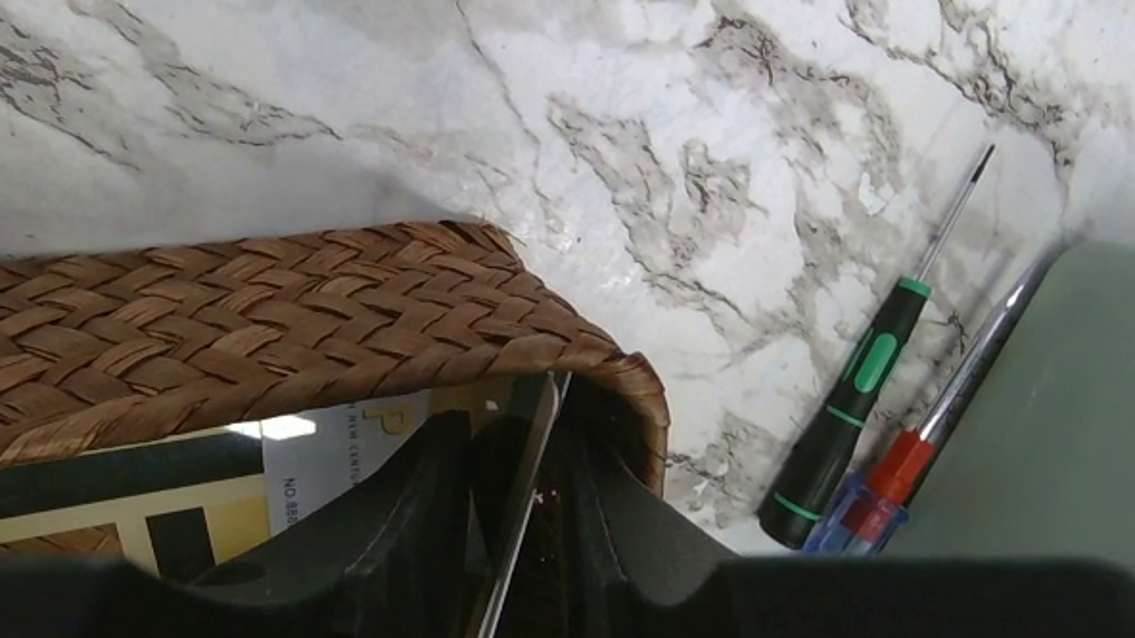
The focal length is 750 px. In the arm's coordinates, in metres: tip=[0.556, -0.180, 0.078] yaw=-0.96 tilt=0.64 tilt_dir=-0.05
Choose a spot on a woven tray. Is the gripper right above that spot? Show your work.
Woven tray: at (62, 357)
Where the gripper would land: (513, 431)
Gap right in the picture ≈ -0.073 m
Gap up in the picture ≈ 0.029 m
Picture right, in the arm's axes = (cos(yaw), sin(yaw)) = (cos(-0.96), sin(-0.96)) = (0.574, -0.819)
Picture up, in the arm's axes = (-sin(yaw), cos(yaw)) = (0.819, 0.574)
Move = gap right × picture right + gap up × picture up = -0.073 × (0.574, -0.819) + 0.029 × (0.819, 0.574) = (-0.018, 0.076) m
New position = tip + move = (0.556, -0.180) + (-0.018, 0.076) = (0.538, -0.104) m
Length of the move = √((-0.018)² + 0.076²) = 0.078 m
Lined up (within 0.02 m)? 0.078 ≥ 0.02, so no
